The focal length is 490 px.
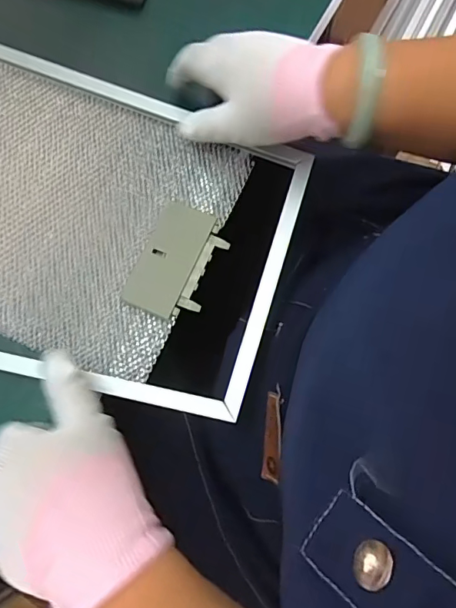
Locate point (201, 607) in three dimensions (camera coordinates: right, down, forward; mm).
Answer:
(-13, 151, 252)

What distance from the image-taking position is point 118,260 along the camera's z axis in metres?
0.372

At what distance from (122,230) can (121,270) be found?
0.033 metres

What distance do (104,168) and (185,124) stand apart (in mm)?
79

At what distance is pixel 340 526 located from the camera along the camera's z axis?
0.174 meters

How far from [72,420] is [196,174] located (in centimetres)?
20.5

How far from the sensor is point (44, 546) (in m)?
0.243

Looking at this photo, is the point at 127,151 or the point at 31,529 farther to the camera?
the point at 127,151

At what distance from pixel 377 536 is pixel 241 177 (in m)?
0.278

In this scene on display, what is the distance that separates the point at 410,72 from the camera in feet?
0.995

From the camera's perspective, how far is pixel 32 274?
0.372 metres

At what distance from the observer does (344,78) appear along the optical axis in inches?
11.96

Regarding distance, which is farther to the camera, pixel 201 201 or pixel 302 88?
pixel 201 201

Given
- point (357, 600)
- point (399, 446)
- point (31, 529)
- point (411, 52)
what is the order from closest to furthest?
point (357, 600) → point (399, 446) → point (31, 529) → point (411, 52)

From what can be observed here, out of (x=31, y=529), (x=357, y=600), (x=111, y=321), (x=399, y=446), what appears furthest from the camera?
(x=111, y=321)

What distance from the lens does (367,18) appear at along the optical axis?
4.300 ft

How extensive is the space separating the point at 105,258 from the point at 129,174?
0.070 metres

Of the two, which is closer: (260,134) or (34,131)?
(260,134)

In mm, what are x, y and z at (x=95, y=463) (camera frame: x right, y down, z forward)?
(-70, 84, 264)

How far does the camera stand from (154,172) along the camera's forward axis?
0.382m

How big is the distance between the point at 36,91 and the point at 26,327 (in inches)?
7.95

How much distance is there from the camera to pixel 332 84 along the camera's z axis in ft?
0.998

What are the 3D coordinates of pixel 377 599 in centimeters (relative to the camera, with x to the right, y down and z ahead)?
(4.6, 9.1, 15.5)
